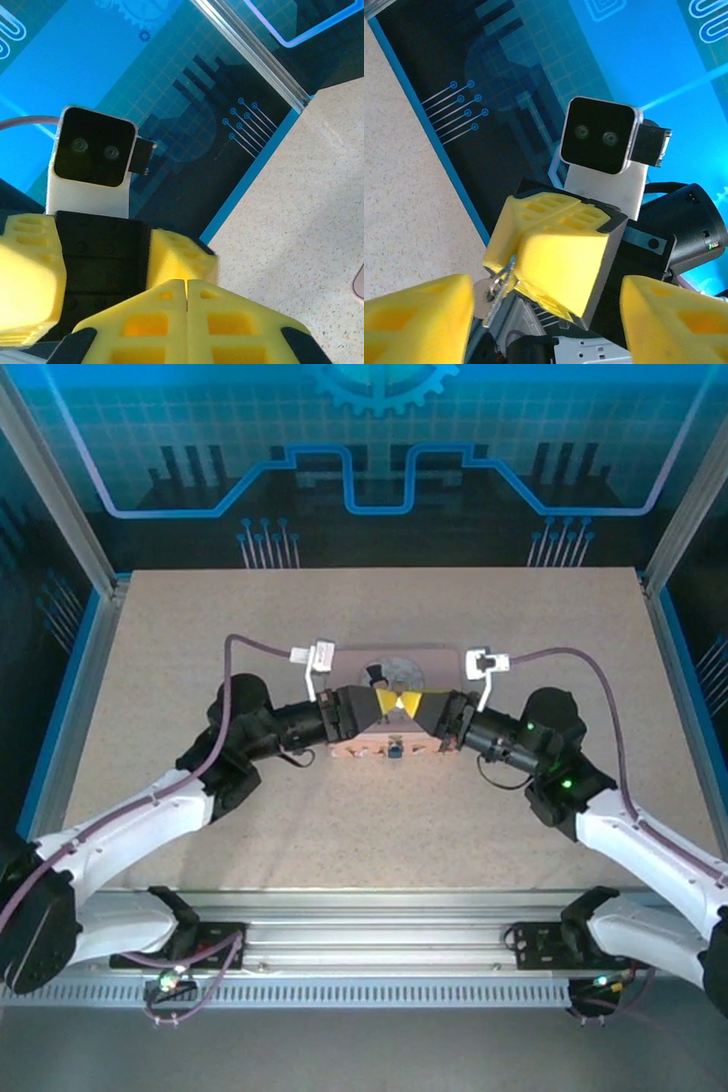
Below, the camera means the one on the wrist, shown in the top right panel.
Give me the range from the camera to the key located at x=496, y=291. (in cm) 10.8cm, roughly.
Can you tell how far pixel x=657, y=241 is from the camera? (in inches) It's 6.7in away.
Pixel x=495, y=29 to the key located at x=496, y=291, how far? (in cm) Just about 68.2cm.
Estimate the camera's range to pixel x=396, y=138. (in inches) It's roughly 21.8in from the lens.
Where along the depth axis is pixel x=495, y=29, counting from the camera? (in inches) About 26.1in.
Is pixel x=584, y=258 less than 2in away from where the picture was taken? No
